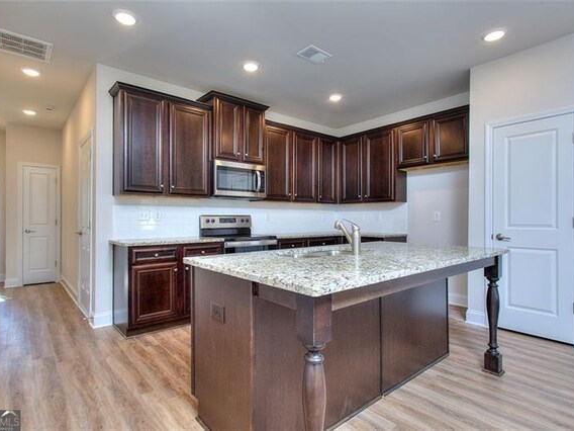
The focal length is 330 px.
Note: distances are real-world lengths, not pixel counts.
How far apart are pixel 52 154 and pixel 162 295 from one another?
417 cm

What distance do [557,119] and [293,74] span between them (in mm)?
2466

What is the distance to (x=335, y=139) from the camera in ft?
17.2

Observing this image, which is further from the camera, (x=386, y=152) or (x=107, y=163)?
(x=386, y=152)

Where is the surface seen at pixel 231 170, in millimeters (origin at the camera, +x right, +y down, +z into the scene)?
(-661, -538, 3896)

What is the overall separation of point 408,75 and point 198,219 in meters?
2.91

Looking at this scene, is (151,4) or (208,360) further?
(151,4)

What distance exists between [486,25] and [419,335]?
2466mm

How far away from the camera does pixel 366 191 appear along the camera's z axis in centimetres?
488

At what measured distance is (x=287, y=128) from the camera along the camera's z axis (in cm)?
468

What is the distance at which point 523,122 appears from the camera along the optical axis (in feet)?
10.1

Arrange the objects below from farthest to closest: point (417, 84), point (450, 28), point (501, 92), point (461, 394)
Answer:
point (417, 84)
point (501, 92)
point (450, 28)
point (461, 394)

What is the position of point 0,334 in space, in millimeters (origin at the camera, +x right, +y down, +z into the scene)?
(-2682, 1111, 3006)

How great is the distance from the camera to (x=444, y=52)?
306cm

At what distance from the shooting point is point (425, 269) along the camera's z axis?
59.7 inches

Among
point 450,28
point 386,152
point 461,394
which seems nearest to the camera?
point 461,394

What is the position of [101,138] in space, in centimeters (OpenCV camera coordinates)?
(-188, -78, 328)

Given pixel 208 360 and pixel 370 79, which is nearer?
pixel 208 360

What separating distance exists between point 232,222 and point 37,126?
3.97 meters

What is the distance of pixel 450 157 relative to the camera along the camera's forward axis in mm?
3934

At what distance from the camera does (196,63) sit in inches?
127

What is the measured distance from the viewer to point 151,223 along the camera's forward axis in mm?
3632

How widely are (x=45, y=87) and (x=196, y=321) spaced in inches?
148
